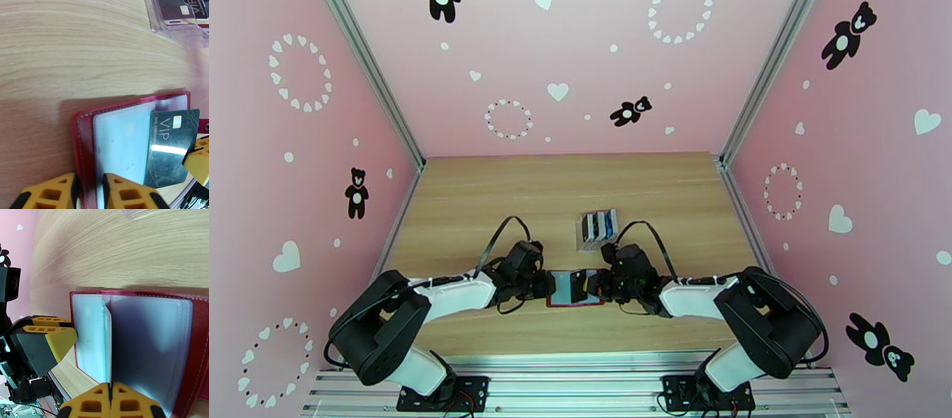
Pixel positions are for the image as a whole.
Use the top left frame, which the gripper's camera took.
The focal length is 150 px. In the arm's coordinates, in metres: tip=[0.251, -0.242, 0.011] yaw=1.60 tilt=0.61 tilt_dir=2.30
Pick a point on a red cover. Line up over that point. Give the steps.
Red cover: at (83, 154)
Going straight down, the gripper lands at: (91, 178)
Offset right in the image ≈ -0.006 m
Offset up in the image ≈ 0.020 m
Image right, in the arm's axes = (cos(yaw), sin(yaw)) = (cos(1.60), sin(1.60)) = (-0.029, 1.000)
Image up, in the arm's axes = (-sin(yaw), cos(yaw)) = (-1.000, -0.029)
Move = offset right * image right + offset up * image up = -0.006 * (-0.029, 1.000) + 0.020 * (-1.000, -0.029) = (-0.020, -0.007) m
New position = tip + move = (0.251, -0.242) + (-0.020, -0.007) = (0.231, -0.249) m
Length of the move = sqrt((-0.020)^2 + (-0.007)^2) = 0.021 m
Lined up already (within 0.02 m)? 0.021 >= 0.02, so no
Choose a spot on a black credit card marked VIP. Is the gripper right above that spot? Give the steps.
Black credit card marked VIP: at (169, 148)
Going straight down, the gripper lands at: (91, 178)
Offset right in the image ≈ 0.074 m
Offset up in the image ≈ 0.009 m
Image right, in the arm's axes = (cos(yaw), sin(yaw)) = (cos(1.60), sin(1.60)) = (-0.029, 1.000)
Image up, in the arm's axes = (-sin(yaw), cos(yaw)) = (-1.000, -0.029)
Move = offset right * image right + offset up * image up = 0.074 * (-0.029, 1.000) + 0.009 * (-1.000, -0.029) = (-0.011, 0.074) m
New position = tip + move = (0.251, -0.242) + (-0.011, 0.074) = (0.240, -0.168) m
Length of the move = sqrt((-0.011)^2 + 0.074^2) = 0.075 m
Lined up (within 0.02 m)? 0.075 >= 0.02, so no
